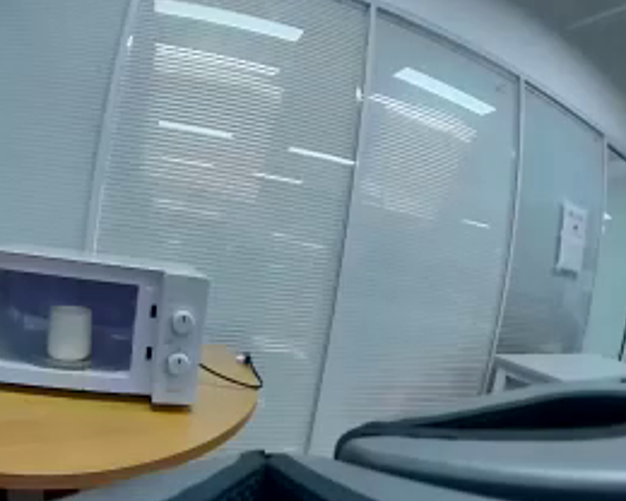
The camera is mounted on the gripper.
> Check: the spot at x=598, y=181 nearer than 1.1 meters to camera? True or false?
false
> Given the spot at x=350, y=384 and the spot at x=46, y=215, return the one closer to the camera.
the spot at x=46, y=215
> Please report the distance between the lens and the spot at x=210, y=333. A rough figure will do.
1.5 meters
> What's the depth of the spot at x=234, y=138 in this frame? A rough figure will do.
1.5 meters
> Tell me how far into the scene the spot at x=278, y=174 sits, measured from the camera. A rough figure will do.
1.6 meters
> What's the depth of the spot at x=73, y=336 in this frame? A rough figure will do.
0.6 meters
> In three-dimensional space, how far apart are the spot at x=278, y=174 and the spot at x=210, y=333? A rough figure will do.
0.8 meters
